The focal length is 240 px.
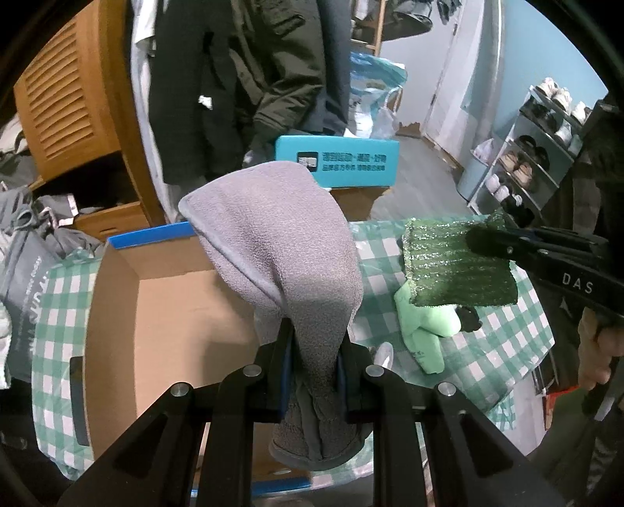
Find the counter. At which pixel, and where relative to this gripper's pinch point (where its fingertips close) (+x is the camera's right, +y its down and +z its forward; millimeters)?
(503,351), offset (370, 135, 192)

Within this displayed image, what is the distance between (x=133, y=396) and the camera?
0.22 metres

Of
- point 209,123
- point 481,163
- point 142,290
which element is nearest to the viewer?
point 142,290

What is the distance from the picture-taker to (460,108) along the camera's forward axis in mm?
1219

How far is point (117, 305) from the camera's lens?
0.25 metres

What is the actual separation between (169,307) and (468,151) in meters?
1.92

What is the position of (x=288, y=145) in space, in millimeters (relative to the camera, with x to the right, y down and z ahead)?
(-51, -264, 492)

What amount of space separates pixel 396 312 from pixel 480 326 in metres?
0.17

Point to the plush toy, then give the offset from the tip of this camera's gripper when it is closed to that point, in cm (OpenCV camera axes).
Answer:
[425, 328], offset (18.8, 7.2, 21.8)

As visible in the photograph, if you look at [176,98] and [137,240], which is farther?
[176,98]

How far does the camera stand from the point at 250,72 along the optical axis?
43.7cm

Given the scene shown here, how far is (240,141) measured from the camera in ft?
1.73

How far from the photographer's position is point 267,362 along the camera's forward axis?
0.275 ft

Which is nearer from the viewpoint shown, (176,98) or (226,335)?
(226,335)

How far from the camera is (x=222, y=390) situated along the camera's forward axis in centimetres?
6.5

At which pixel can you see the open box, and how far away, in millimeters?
(164, 296), 324 millimeters

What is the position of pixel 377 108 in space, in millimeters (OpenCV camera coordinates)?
(178, -409, 522)

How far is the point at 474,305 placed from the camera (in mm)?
158

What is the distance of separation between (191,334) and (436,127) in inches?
80.78

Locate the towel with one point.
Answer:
(281, 250)

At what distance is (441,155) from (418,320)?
172.7 cm
